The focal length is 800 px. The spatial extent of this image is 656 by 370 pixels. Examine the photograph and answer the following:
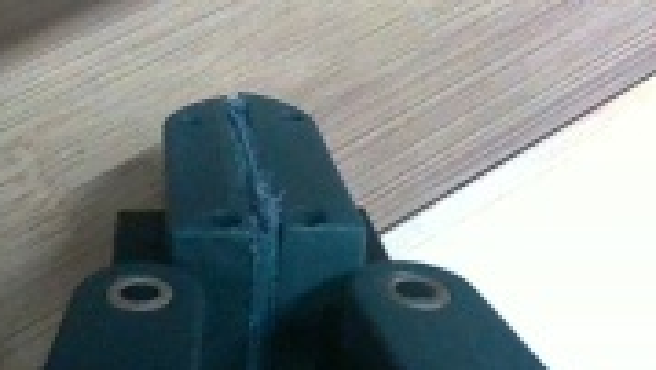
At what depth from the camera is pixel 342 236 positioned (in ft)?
0.26

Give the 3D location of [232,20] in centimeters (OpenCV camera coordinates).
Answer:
(-1.6, -2.8, 13.3)

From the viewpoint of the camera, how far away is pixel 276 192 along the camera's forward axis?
0.270 ft

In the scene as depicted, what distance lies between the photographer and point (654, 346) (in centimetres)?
11.8

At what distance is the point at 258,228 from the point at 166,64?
2.31 inches

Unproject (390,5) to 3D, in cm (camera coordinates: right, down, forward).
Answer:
(1.0, -3.0, 13.7)

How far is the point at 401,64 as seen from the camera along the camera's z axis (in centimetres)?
13.2

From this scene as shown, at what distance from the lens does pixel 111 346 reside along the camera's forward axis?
0.209 feet

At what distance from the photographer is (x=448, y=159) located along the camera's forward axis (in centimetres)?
12.5

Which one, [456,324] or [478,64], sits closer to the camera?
[456,324]

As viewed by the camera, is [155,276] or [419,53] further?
[419,53]

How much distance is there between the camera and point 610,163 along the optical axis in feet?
0.42

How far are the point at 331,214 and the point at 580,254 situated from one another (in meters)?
0.05

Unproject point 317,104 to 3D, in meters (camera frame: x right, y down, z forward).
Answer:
(-0.002, -0.013, 0.127)

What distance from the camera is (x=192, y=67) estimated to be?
128 mm

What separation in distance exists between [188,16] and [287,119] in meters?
0.04

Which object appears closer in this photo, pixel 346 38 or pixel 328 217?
pixel 328 217

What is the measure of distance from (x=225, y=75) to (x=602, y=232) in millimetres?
60

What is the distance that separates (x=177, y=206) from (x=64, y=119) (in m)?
0.05

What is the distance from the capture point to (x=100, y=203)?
11.5 centimetres
